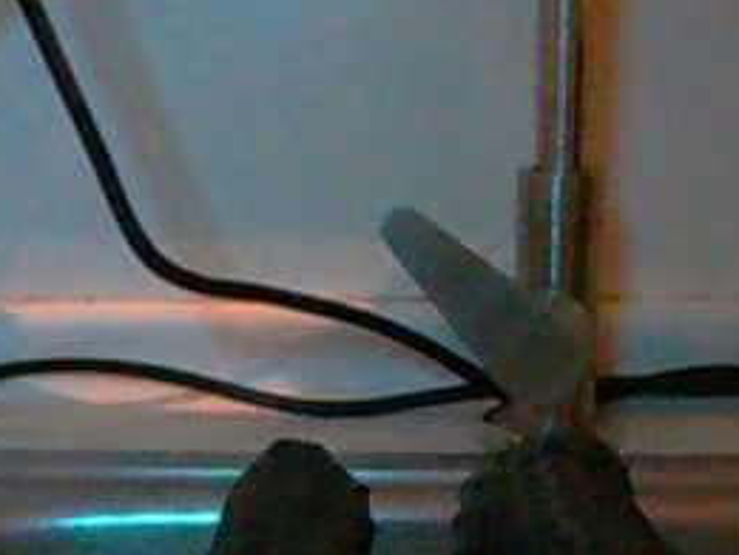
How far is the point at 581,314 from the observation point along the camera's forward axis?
0.337 m

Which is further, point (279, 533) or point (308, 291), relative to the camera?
point (308, 291)

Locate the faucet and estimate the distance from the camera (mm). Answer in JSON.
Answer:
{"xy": [558, 172], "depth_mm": 344}

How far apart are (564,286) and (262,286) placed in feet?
0.327

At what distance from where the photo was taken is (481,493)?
0.096 m

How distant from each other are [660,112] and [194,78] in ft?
0.516

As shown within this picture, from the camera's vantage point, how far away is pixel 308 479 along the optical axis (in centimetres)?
9.1

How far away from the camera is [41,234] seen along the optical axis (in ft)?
1.386

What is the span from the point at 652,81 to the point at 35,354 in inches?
9.31

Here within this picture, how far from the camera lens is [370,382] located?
39.8 centimetres

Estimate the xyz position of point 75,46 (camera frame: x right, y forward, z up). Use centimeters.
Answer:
(-10.1, 40.2, 7.7)

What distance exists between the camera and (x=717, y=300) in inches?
16.15

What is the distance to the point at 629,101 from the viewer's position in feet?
1.288

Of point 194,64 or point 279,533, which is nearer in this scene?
point 279,533

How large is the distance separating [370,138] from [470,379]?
0.292 ft

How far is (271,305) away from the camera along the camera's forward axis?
1.258 feet

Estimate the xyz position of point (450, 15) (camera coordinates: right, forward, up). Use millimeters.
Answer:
(26, 388, 84)
